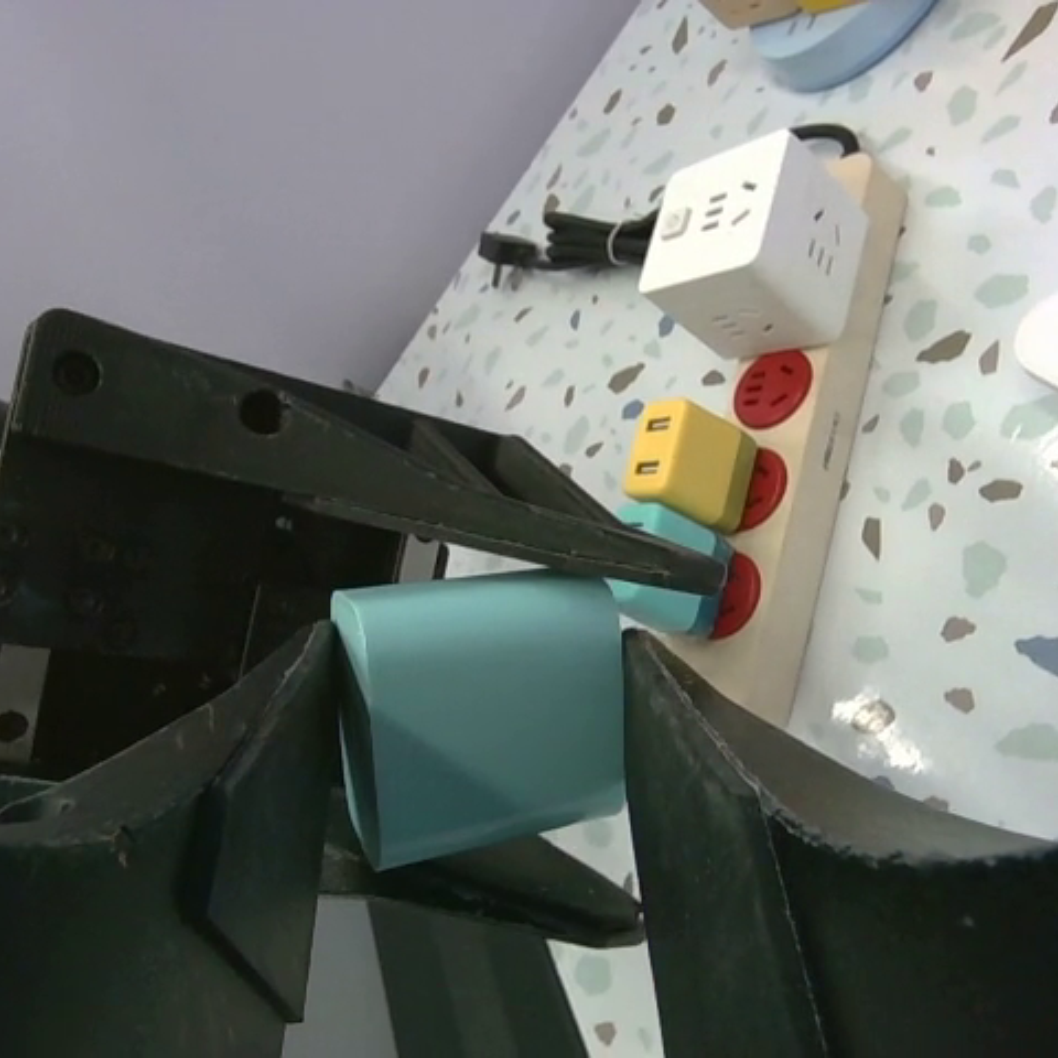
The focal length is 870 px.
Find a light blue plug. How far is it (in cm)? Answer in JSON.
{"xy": [671, 611], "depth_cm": 32.2}
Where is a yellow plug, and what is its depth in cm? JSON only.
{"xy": [688, 461], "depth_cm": 32.6}
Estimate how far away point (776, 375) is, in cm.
35.6
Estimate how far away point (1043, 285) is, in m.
0.313
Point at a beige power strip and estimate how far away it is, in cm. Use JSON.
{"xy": [752, 666], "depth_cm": 32.0}
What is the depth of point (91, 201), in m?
0.651
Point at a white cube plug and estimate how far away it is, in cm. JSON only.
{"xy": [759, 236], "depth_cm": 30.8}
